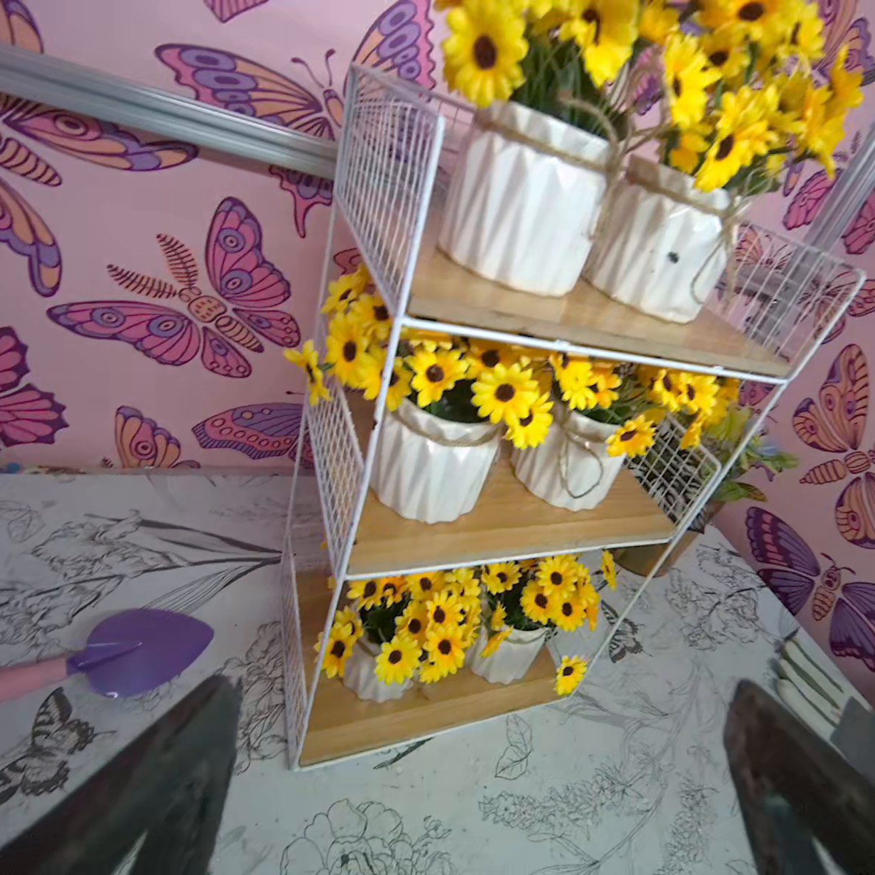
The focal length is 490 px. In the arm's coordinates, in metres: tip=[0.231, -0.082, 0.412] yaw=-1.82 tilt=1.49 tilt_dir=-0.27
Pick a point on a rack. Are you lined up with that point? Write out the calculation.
Rack: at (382, 189)
Spot straight below the gripper: below the image
Offset right in the image: about -0.068 m
Offset up in the image: about 0.228 m
Image right, in the arm's axes = (cos(yaw), sin(yaw)) = (cos(-1.82), sin(-1.82)) = (-0.247, -0.969)
Image up, in the arm's axes = (-sin(yaw), cos(yaw)) = (0.969, -0.247)
Move = offset right * image right + offset up * image up = -0.068 * (-0.247, -0.969) + 0.228 * (0.969, -0.247) = (0.238, 0.010) m
Goal = tip + move = (0.231, -0.082) + (0.238, 0.010) = (0.469, -0.072) m
Length of the move = sqrt(0.238^2 + 0.010^2) = 0.238 m
Lined up (within 0.02 m)? 0.238 >= 0.02, so no
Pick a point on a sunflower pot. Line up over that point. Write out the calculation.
Sunflower pot: at (528, 187)
Spot straight below the gripper: below the image
Offset right in the image: about 0.003 m
Offset up in the image: about 0.219 m
Image right, in the arm's axes = (cos(yaw), sin(yaw)) = (cos(-1.82), sin(-1.82)) = (-0.247, -0.969)
Image up, in the arm's axes = (-sin(yaw), cos(yaw)) = (0.969, -0.247)
Move = offset right * image right + offset up * image up = 0.003 * (-0.247, -0.969) + 0.219 * (0.969, -0.247) = (0.211, -0.057) m
Goal = tip + move = (0.231, -0.082) + (0.211, -0.057) = (0.442, -0.139) m
Length of the move = sqrt(0.211^2 + (-0.057)^2) = 0.219 m
Already lined up (within 0.02 m)? 0.219 >= 0.02, so no
